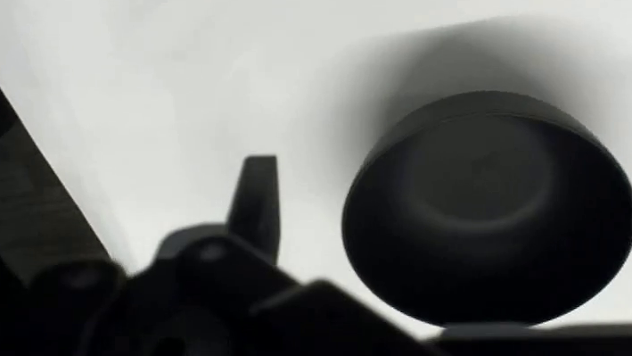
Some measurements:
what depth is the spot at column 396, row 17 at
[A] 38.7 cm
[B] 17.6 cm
A
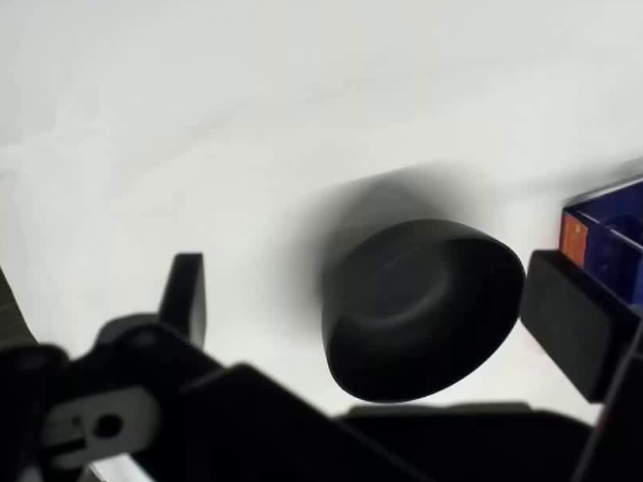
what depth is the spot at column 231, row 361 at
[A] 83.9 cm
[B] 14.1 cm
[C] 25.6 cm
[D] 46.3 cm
D
